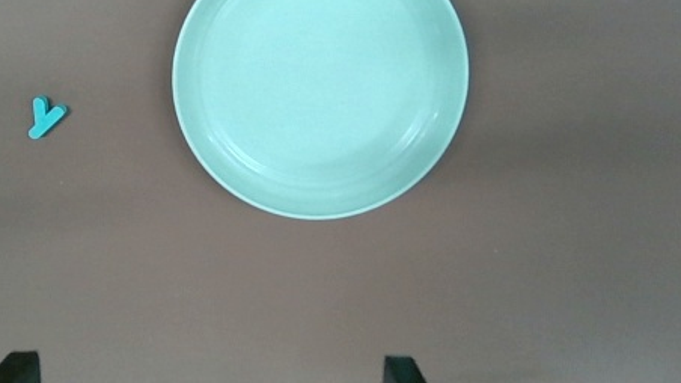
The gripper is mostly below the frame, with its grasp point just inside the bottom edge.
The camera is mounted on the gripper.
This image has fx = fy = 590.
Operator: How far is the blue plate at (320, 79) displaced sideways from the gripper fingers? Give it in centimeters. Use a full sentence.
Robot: For the fingers to line up with the blue plate at (320, 79), the hand should shift 5.9 centimeters right.
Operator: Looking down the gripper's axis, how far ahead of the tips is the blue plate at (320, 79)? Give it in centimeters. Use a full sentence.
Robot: The forward distance from the fingertips along the gripper's axis to the blue plate at (320, 79) is 26.0 centimeters.
